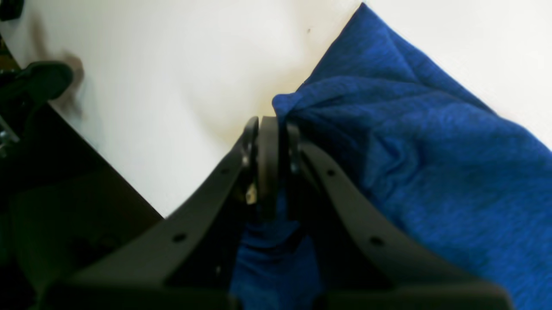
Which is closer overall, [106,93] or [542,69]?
[542,69]

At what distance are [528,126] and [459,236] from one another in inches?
2.57

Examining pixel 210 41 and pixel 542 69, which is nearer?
pixel 542 69

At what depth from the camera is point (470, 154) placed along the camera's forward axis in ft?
0.379

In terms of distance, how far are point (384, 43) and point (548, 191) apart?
0.105 meters

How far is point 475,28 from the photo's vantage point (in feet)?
0.407

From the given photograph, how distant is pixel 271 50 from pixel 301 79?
33 mm

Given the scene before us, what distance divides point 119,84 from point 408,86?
0.929 feet

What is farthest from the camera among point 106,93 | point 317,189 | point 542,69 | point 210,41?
point 106,93

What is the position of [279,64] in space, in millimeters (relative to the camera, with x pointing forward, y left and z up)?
(175, -2, 67)

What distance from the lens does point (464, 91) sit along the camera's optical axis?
0.124 meters

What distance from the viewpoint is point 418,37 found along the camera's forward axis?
0.132 meters

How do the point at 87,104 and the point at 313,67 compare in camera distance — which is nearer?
the point at 313,67

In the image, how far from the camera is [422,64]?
0.125 metres

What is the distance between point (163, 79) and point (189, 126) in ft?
0.177

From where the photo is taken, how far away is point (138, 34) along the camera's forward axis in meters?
0.237

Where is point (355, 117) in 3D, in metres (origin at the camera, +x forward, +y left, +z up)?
(0.128, -0.043, 0.021)

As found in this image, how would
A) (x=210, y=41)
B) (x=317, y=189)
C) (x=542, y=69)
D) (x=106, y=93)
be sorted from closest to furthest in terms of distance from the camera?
(x=317, y=189)
(x=542, y=69)
(x=210, y=41)
(x=106, y=93)

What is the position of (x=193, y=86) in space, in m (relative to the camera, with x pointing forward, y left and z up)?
(0.215, 0.076, 0.062)

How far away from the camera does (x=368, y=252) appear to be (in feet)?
0.174

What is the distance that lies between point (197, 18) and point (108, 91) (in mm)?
150

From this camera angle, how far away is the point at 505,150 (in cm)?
10.9

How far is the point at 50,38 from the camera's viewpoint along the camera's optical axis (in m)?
0.312
